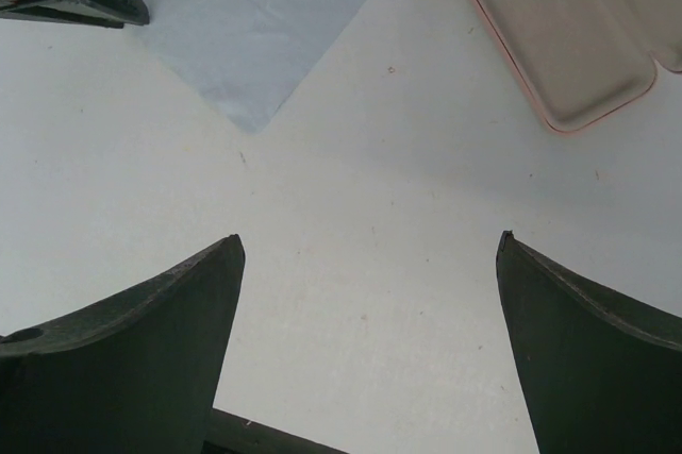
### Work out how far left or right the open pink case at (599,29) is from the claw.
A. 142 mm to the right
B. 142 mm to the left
A

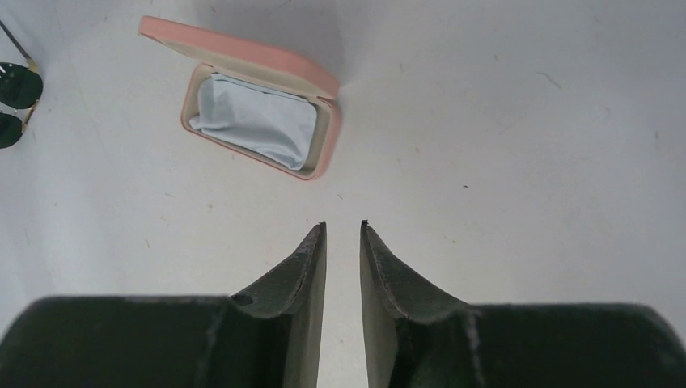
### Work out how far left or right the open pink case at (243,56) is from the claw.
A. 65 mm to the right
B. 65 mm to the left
B

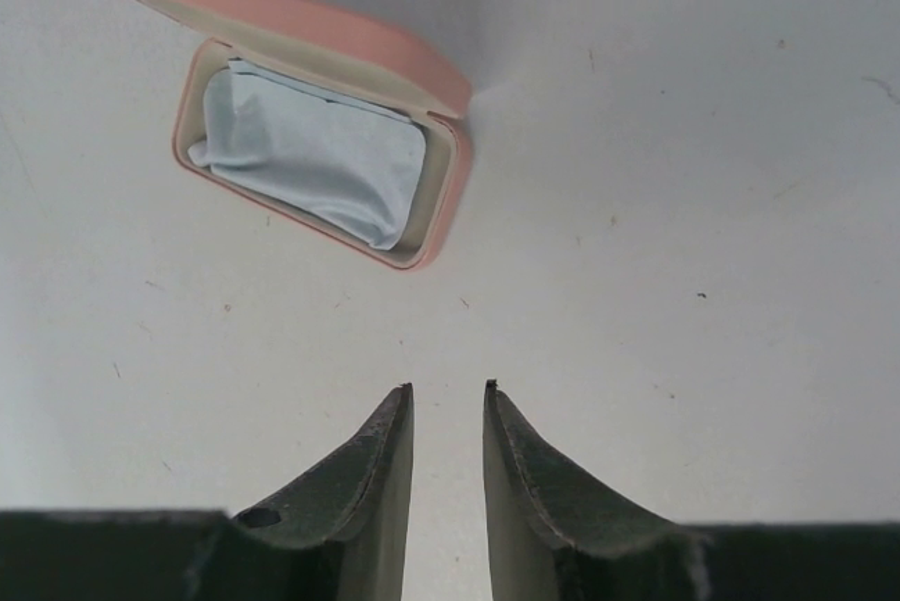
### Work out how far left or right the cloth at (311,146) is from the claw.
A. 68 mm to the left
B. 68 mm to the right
A

